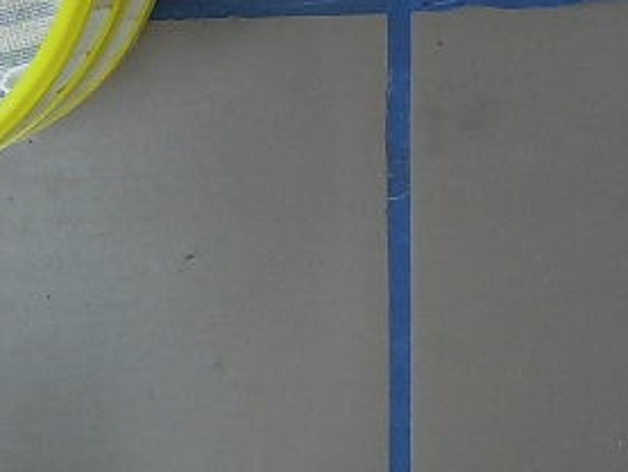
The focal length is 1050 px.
### 22 cm — is the spot at 221,230 closer than that to the camera?
No.

### In this picture, how far from the camera is the spot at 259,275?
About 47.1 cm.

### Where along the depth axis is the spot at 336,119, counting from the camera?
About 45.2 cm.

